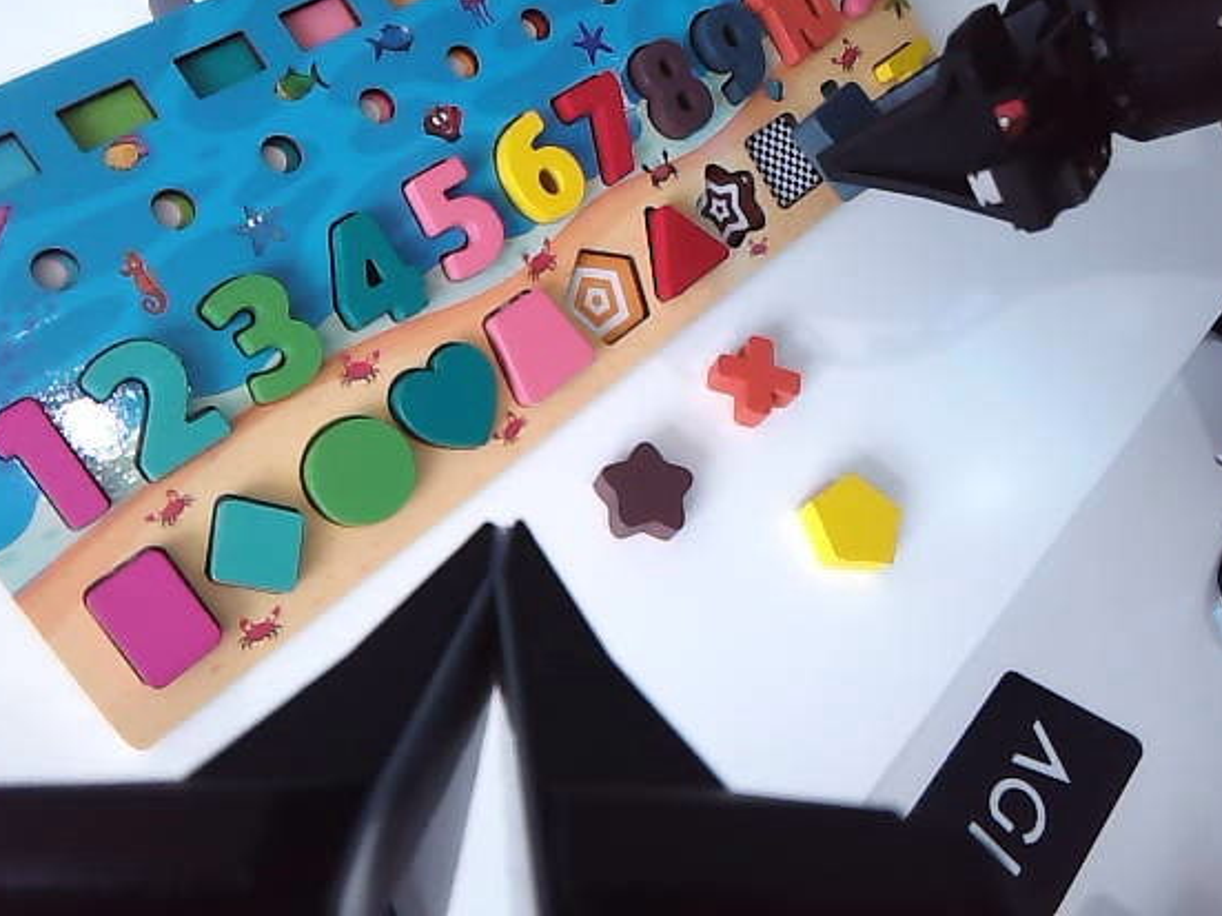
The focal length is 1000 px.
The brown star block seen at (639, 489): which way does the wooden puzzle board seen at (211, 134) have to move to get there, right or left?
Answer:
Right.
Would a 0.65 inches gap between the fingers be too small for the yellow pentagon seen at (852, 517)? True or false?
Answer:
True.
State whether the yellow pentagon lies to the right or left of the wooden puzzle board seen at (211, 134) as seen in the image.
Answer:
Right.
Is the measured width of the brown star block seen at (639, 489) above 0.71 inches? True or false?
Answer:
True.
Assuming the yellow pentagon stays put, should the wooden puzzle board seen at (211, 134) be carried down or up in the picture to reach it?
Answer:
Down.
